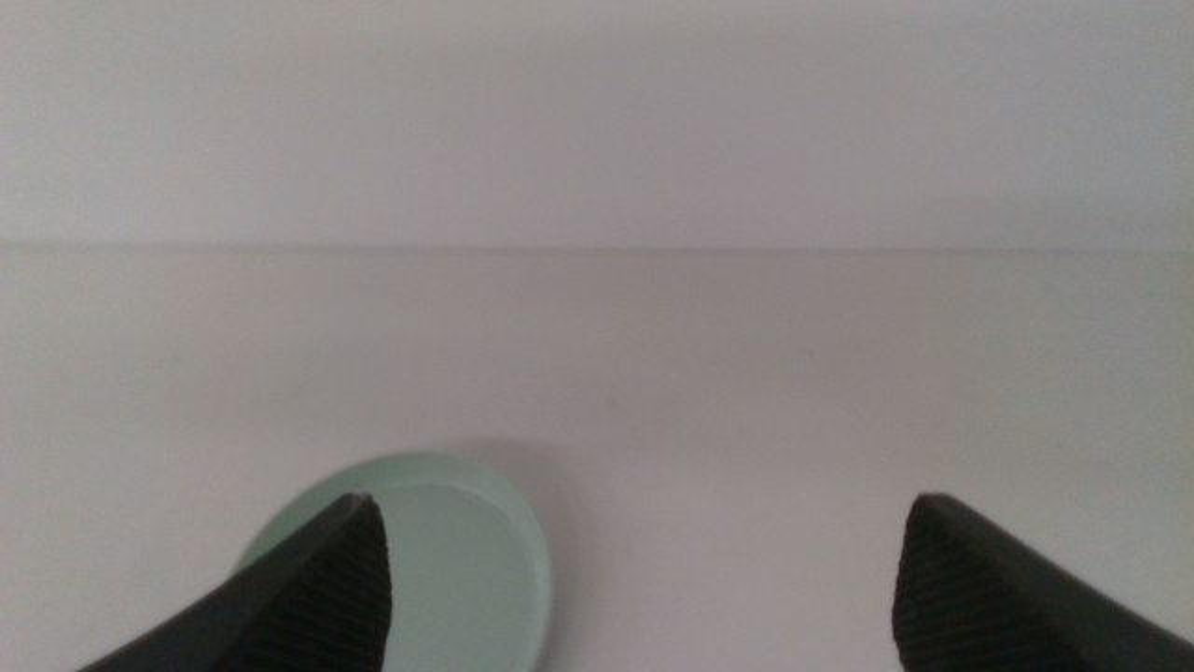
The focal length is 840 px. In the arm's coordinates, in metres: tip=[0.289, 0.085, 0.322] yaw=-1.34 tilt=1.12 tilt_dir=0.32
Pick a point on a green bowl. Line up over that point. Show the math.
Green bowl: at (430, 559)
Spot straight below the gripper: below the image
Offset right in the image ~ -0.163 m
Offset up in the image ~ 0.187 m
Image right, in the arm's axes = (cos(yaw), sin(yaw)) = (cos(-1.34), sin(-1.34)) = (0.229, -0.973)
Image up, in the arm's axes = (-sin(yaw), cos(yaw)) = (0.973, 0.229)
Move = offset right * image right + offset up * image up = -0.163 * (0.229, -0.973) + 0.187 * (0.973, 0.229) = (0.145, 0.201) m
Target = tip + move = (0.289, 0.085) + (0.145, 0.201) = (0.434, 0.286) m
Distance to move = sqrt(0.145**2 + 0.201**2) = 0.248 m
Lined up to begin with (within 0.02 m)? 0.248 >= 0.02, so no
